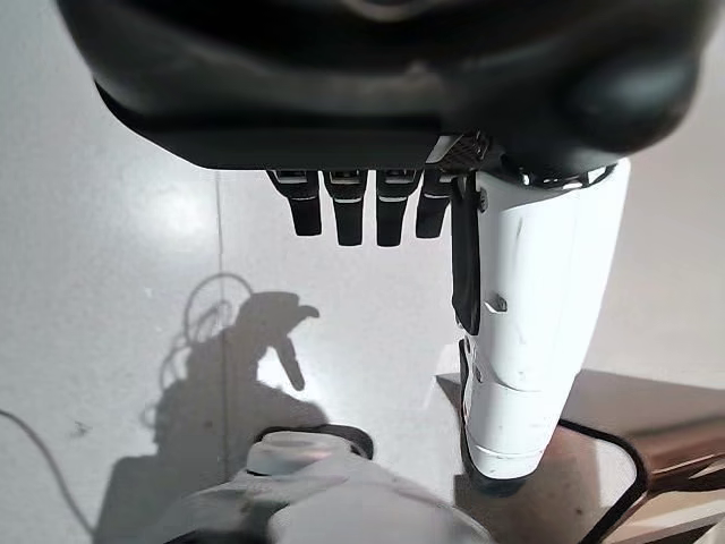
[request] Please tell me whether pixel 534,510 or pixel 92,498 is farther from the camera.
[1] pixel 534,510
[2] pixel 92,498
[reply] [1]
[request] How much is the distance from pixel 295,248 to pixel 620,472?
[1] 1.175 m
[2] 0.739 m
[3] 0.465 m
[reply] [2]
[request] Using depth, how far is pixel 534,510 from pixel 406,319?
[1] 0.390 m
[2] 0.229 m
[reply] [1]
[request] Depth of pixel 406,319 from the viewer?
[1] 0.401 m
[2] 1.164 m
[3] 1.982 m
[4] 0.683 m
[reply] [4]
